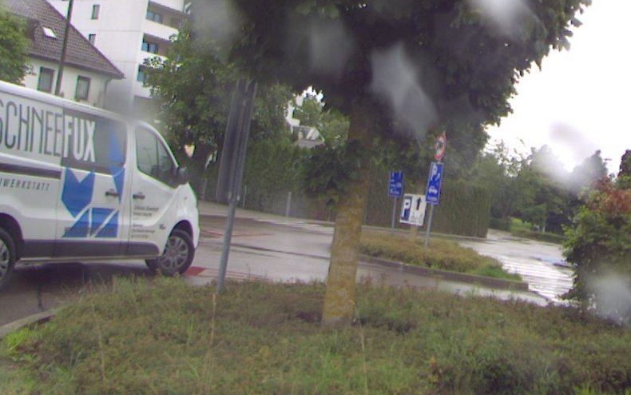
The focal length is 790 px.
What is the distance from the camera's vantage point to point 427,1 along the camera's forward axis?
185 inches

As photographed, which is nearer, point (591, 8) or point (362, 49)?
point (362, 49)

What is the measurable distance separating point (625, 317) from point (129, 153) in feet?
19.9

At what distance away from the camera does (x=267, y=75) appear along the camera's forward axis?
5997mm

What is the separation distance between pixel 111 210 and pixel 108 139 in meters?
0.79

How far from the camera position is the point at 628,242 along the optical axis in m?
8.16

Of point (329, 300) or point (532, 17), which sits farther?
point (329, 300)

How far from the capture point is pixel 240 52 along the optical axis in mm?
5955

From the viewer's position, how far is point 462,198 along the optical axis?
4217 cm

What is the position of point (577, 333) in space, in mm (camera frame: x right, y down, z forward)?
(2583, 1291, 7492)

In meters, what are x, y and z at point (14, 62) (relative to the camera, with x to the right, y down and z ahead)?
(-9.99, -4.40, 28.51)

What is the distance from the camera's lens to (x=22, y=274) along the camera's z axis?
9.82m

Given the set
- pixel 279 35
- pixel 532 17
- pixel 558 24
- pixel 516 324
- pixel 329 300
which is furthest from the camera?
pixel 329 300

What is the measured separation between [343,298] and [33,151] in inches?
146

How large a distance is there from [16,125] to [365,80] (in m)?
3.88

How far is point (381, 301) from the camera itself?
24.4 feet

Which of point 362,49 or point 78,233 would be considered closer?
point 362,49

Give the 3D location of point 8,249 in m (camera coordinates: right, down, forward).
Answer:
(-2.85, 0.47, 8.01)

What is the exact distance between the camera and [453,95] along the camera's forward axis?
5675 millimetres

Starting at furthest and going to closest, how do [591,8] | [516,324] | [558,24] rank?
[516,324] → [591,8] → [558,24]

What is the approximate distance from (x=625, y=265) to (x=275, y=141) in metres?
28.2

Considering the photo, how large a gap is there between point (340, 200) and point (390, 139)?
35.9 inches

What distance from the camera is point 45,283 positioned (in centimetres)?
936
